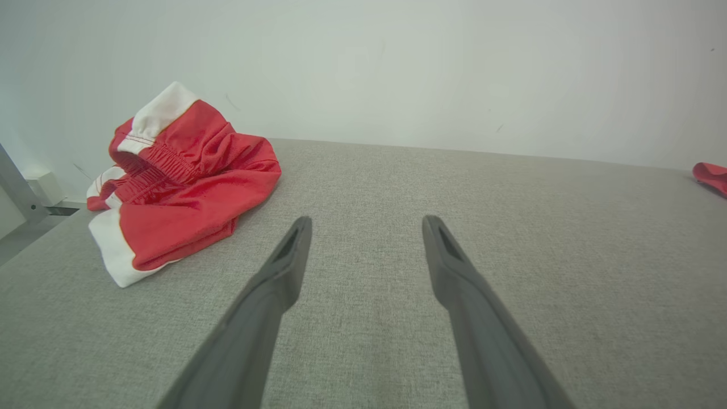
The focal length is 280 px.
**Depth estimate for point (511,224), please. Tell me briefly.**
I'd estimate 269 millimetres.

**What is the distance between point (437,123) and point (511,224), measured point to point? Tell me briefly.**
roughly 383 millimetres

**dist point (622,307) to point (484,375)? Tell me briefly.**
They're about 224 millimetres apart.

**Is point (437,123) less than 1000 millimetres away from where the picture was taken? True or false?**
True.

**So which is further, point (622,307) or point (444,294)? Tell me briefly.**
Point (622,307).

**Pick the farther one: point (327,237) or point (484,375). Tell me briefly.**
The more distant is point (327,237).

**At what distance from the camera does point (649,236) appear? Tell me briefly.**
Close to 262 millimetres.

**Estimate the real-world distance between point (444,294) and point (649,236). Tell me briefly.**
They're about 320 millimetres apart.

